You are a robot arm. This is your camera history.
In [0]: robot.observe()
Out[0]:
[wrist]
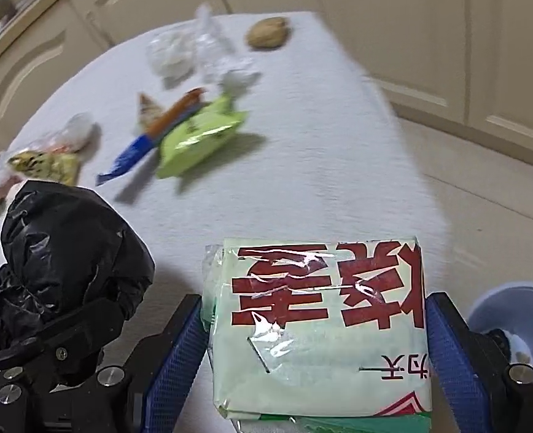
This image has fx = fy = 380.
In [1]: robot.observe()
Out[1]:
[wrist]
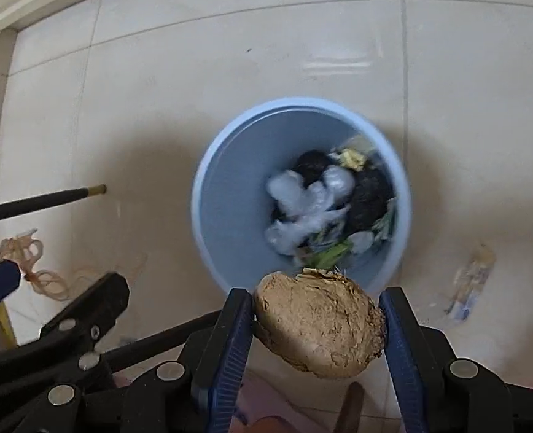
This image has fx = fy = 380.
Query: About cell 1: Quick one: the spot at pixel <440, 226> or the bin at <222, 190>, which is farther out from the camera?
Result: Probably the spot at pixel <440, 226>.
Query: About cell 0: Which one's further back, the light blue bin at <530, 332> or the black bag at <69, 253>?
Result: The light blue bin, it's more distant.
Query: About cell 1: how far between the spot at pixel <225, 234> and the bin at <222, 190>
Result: Roughly 55 mm in a straight line.
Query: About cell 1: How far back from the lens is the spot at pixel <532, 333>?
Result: It's about 502 mm away.
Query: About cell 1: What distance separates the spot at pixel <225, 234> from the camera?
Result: It's about 469 mm away.
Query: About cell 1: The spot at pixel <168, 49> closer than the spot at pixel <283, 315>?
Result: No
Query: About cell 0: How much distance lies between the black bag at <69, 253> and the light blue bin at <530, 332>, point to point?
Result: Estimated: 782 mm.
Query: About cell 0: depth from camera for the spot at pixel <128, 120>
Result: It's 332 mm away.
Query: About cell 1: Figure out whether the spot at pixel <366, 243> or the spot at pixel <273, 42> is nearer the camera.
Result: Should be the spot at pixel <366, 243>.
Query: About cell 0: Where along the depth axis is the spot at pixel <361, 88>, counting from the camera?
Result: Roughly 227 mm.
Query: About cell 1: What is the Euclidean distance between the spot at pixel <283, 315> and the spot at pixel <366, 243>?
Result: Around 447 mm, point to point.
